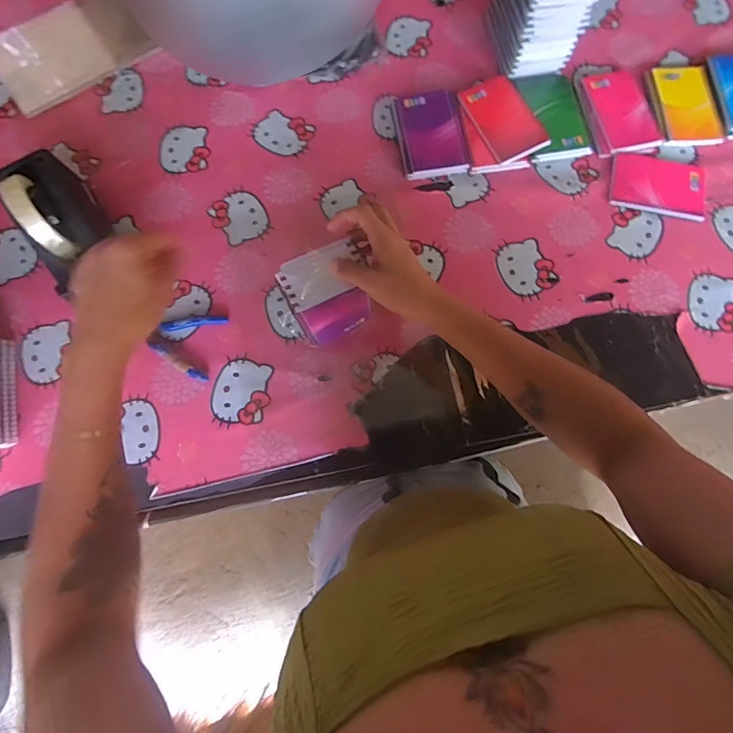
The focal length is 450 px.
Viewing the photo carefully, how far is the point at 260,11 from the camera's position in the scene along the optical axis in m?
0.53

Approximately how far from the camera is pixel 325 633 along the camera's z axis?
26.4 centimetres

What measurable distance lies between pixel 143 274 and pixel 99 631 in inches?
10.35

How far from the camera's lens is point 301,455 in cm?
56.5

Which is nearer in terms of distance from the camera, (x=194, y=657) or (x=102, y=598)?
(x=102, y=598)

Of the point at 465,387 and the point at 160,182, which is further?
the point at 160,182

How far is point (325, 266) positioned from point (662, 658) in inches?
15.28

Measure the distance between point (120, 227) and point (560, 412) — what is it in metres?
0.61

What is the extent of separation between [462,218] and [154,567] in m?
1.35

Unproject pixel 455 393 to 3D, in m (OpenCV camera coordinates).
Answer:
(0.116, 0.031, 0.576)

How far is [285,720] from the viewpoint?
0.23 m

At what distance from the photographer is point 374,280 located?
1.397ft

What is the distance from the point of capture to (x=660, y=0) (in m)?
0.67

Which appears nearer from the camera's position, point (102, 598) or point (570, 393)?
point (102, 598)

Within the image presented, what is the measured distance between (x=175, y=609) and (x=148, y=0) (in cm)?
147.6

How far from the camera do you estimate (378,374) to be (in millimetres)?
580

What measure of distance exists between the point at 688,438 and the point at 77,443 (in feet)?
5.77

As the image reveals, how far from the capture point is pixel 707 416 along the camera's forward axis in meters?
1.52

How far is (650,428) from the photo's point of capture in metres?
0.39

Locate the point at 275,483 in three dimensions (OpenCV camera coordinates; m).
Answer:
(-0.110, 0.138, 0.569)

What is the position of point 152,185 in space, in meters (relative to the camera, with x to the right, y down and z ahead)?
(-0.313, -0.268, 0.635)

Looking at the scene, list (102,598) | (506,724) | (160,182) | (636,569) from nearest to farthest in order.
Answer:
1. (506,724)
2. (636,569)
3. (102,598)
4. (160,182)

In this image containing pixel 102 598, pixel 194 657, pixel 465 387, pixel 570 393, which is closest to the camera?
pixel 102 598
